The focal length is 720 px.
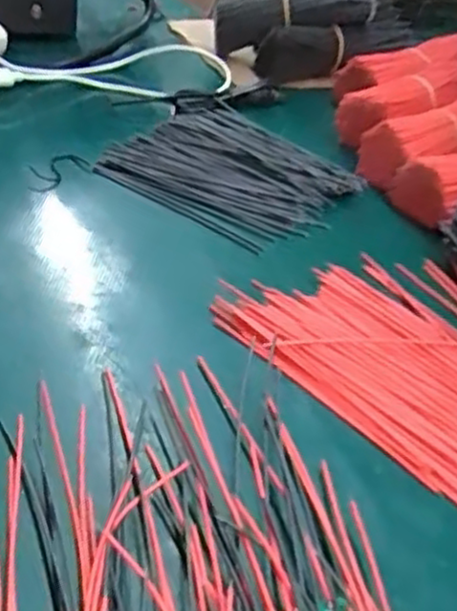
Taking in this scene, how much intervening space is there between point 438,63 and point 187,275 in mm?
293

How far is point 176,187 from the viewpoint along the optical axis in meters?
0.409

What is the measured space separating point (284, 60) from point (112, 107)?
136mm

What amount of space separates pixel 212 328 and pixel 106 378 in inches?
2.27

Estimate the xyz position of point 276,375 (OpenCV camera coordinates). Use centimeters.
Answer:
(1.9, 2.9, 29.9)

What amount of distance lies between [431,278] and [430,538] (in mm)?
161

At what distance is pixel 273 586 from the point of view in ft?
0.687

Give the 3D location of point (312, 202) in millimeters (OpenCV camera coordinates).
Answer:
(45, -56, 410)

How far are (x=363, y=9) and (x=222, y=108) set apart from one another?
148mm

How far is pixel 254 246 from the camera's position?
37.4cm

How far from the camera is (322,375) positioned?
0.298 meters

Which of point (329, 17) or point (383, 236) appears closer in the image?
point (383, 236)

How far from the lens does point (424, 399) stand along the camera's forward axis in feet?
0.957

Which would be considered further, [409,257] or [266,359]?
[409,257]

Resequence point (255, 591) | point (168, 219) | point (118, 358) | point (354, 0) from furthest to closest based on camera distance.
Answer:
point (354, 0) → point (168, 219) → point (118, 358) → point (255, 591)

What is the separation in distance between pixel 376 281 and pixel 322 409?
0.098m

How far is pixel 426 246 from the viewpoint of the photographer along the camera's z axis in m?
0.399

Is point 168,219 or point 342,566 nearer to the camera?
point 342,566

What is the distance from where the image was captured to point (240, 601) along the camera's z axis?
20.6cm

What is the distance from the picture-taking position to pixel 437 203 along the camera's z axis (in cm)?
40.9

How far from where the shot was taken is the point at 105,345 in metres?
0.309

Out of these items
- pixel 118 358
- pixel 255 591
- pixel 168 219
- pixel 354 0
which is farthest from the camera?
pixel 354 0

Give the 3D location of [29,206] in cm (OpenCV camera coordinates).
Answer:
(-10.7, -5.2, 38.0)
